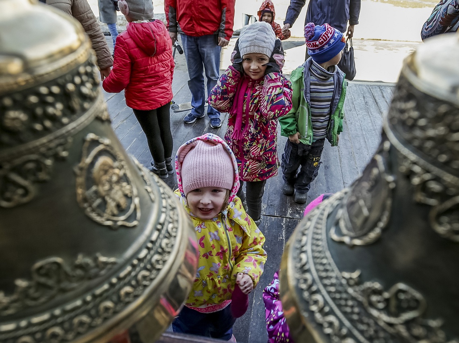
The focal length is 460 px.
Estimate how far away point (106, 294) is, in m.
1.050
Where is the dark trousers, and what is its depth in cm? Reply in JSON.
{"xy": [205, 323], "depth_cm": 210.0}
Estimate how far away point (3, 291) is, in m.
1.021
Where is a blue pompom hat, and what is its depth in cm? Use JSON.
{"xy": [323, 42], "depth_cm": 257.0}
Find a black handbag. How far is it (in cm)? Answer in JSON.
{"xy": [348, 61], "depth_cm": 321.9}
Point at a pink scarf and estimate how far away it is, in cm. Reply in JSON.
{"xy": [240, 108], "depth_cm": 250.0}
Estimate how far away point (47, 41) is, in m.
0.988
